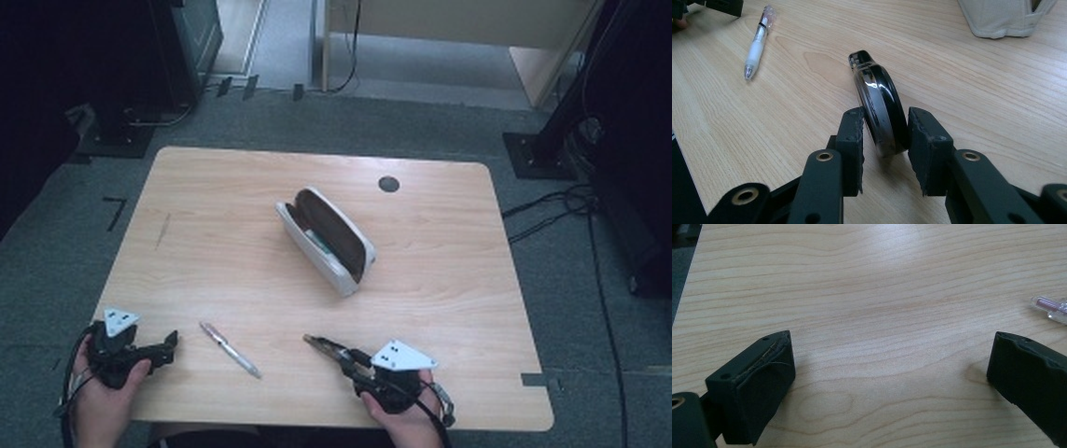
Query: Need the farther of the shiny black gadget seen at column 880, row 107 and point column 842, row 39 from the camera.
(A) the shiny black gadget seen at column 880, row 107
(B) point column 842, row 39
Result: (B) point column 842, row 39
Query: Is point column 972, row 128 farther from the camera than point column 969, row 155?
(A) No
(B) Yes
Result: (B) Yes
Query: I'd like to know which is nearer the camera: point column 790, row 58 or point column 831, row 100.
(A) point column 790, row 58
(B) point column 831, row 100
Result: (B) point column 831, row 100
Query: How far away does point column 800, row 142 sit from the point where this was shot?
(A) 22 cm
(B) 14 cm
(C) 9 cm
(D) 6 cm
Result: (B) 14 cm
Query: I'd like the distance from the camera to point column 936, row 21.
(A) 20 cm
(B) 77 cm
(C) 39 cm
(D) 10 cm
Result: (A) 20 cm
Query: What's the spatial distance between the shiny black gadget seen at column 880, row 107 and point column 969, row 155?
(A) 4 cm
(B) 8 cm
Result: (A) 4 cm
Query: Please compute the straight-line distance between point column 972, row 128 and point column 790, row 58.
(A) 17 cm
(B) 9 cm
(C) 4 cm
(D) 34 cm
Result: (A) 17 cm
